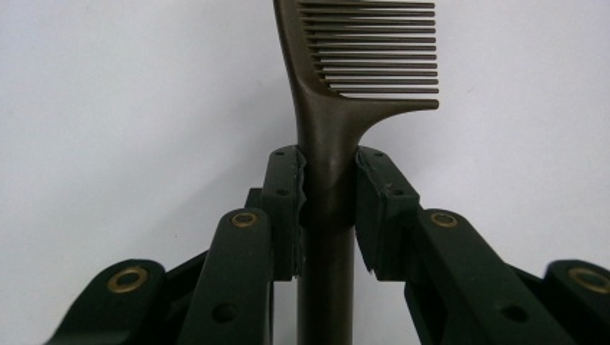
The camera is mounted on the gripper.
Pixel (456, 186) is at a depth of 0.153 meters.
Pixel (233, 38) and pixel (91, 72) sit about 0.074 meters from each other.
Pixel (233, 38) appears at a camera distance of 0.166 meters.
